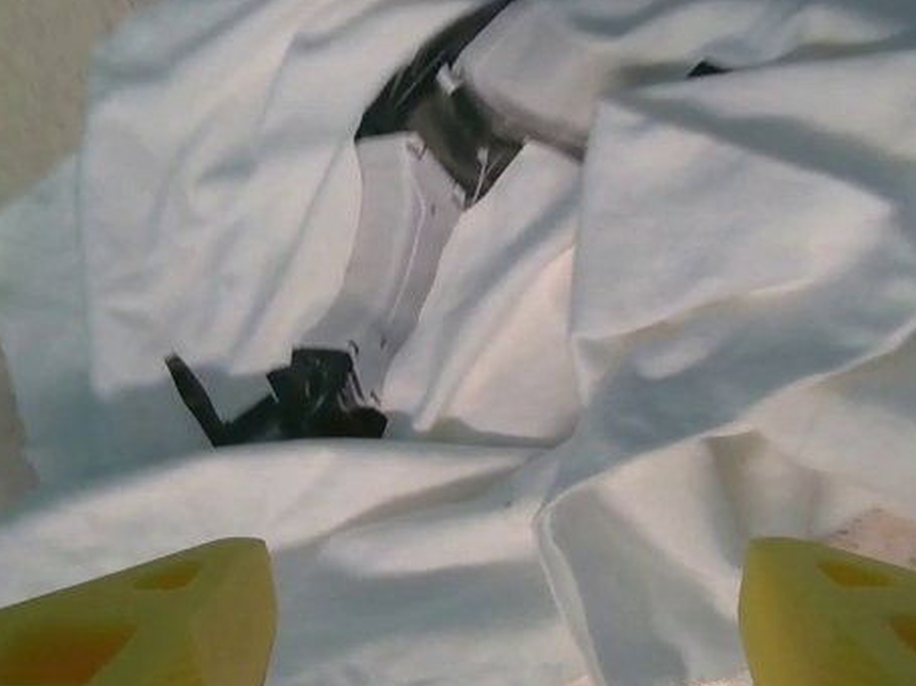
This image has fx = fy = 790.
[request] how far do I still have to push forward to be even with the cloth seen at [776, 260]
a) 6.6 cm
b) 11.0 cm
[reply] b) 11.0 cm
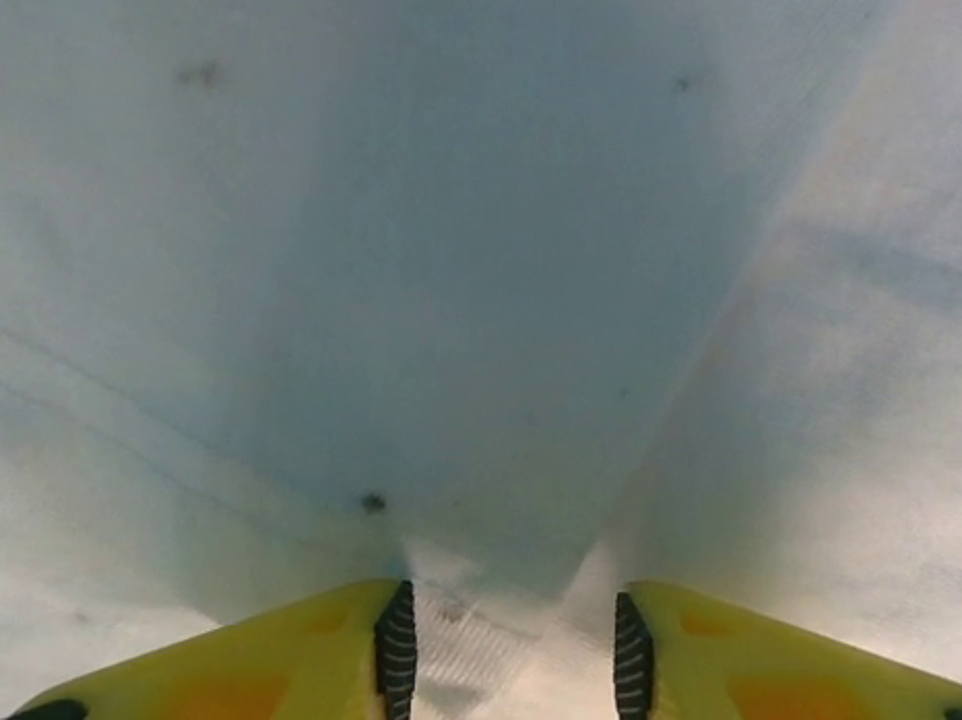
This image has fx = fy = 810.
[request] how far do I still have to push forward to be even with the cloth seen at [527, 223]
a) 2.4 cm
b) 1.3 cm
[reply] b) 1.3 cm
